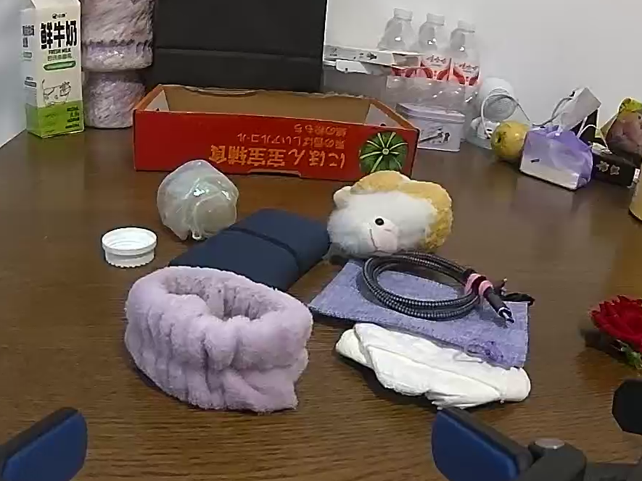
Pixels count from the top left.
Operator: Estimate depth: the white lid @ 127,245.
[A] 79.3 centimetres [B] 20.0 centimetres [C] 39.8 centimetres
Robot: C
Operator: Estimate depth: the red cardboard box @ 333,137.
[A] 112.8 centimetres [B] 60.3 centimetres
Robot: B
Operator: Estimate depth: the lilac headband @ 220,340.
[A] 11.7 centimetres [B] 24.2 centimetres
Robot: B
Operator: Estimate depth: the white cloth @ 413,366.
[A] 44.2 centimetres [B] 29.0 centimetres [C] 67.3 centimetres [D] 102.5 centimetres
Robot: B
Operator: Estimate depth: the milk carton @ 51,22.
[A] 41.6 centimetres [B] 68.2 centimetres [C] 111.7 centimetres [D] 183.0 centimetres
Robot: B
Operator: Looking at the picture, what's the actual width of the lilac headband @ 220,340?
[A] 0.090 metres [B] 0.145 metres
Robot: A
